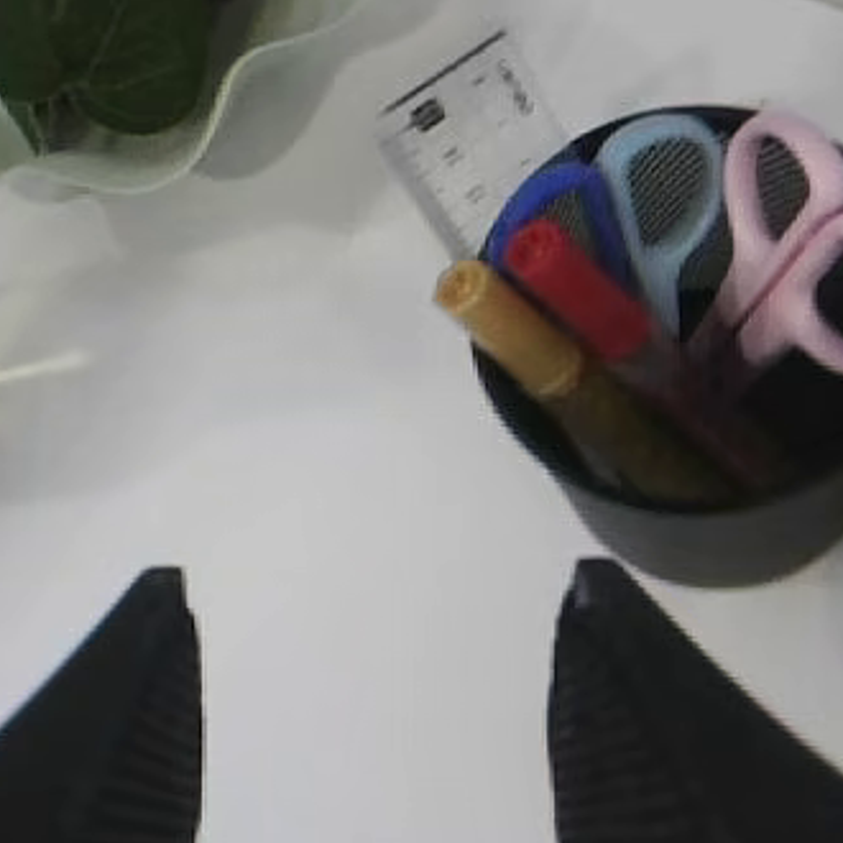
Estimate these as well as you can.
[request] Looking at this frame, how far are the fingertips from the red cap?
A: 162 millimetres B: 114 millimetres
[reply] B: 114 millimetres
